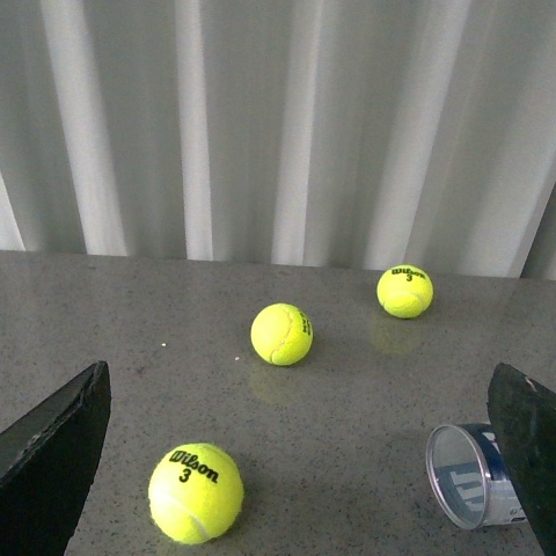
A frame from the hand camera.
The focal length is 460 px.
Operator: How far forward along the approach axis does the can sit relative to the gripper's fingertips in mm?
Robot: approx. 171 millimetres
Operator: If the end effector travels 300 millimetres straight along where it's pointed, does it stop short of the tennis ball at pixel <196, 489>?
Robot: no
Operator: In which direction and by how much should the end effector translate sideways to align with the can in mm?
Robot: right 160 millimetres
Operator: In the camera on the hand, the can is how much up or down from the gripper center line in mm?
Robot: down 265 millimetres
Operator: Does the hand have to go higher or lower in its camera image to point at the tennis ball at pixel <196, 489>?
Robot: down
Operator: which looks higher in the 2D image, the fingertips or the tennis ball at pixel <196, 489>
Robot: the fingertips
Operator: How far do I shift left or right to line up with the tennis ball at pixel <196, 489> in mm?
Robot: left 47 millimetres
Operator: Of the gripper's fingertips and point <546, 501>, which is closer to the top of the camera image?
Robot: the gripper's fingertips
